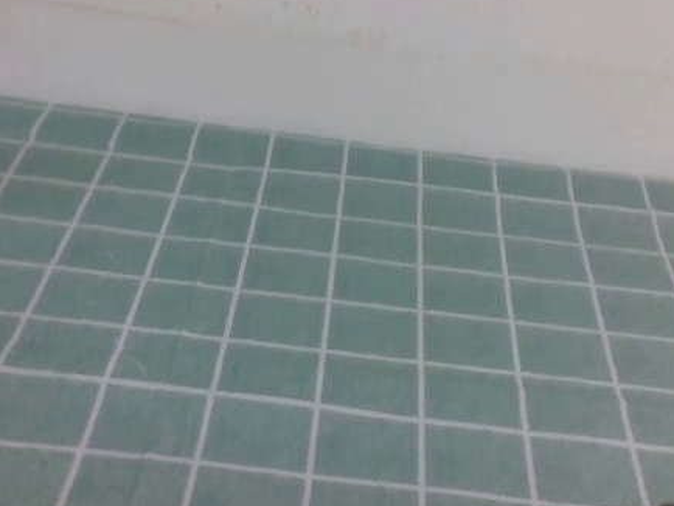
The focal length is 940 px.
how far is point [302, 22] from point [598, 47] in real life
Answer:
about 16.3 centimetres
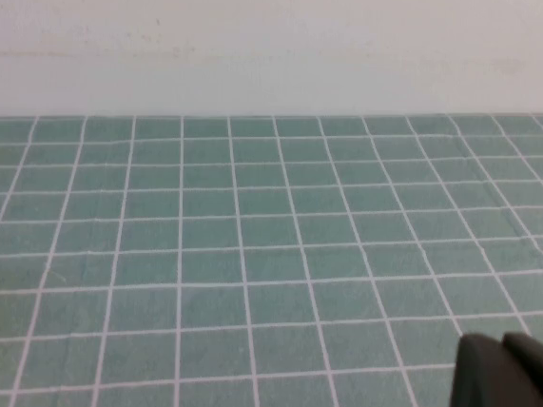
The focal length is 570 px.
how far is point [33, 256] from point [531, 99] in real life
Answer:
about 49.0 centimetres
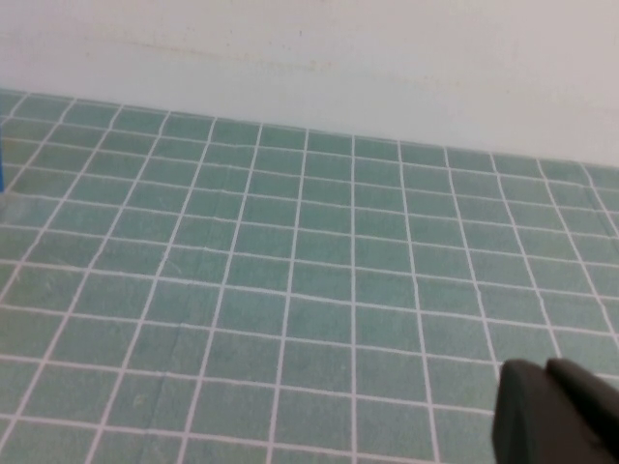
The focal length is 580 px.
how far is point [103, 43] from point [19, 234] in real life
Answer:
about 21.0 centimetres
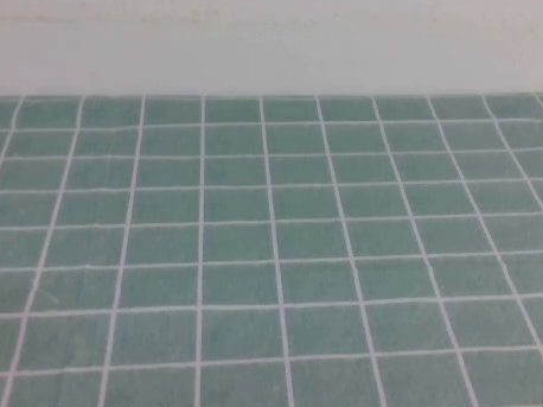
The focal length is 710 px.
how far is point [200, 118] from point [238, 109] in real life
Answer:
about 3.0 centimetres
